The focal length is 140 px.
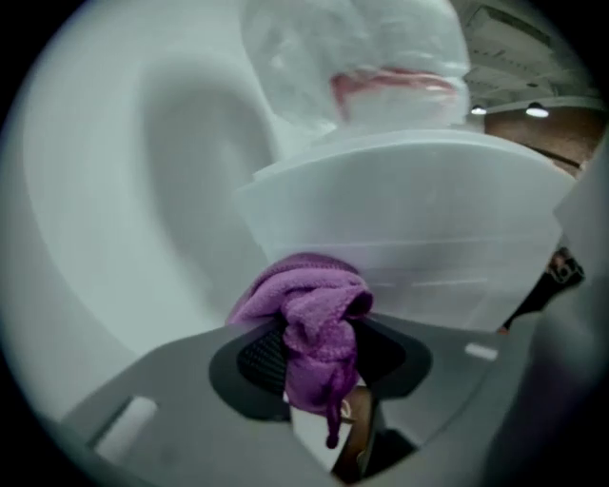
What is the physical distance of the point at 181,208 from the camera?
15.9 centimetres

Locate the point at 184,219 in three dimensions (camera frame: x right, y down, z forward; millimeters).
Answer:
(-178, -32, 163)

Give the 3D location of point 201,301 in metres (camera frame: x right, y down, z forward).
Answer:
(-0.169, 0.094, 0.182)

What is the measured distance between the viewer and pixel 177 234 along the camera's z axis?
0.510 ft

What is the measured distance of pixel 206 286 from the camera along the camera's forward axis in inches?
7.60

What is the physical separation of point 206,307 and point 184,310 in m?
0.036

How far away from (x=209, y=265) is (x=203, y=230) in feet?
0.186

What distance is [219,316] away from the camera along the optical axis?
20.6 centimetres

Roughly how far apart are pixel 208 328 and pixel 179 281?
0.095 m

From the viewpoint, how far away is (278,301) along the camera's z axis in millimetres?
94

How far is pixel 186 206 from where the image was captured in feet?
0.540

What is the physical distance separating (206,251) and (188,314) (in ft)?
0.329

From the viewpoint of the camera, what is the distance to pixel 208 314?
19.0 centimetres

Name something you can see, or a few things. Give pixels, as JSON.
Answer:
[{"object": "purple cloth", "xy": [309, 314]}]

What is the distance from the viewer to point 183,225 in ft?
0.533
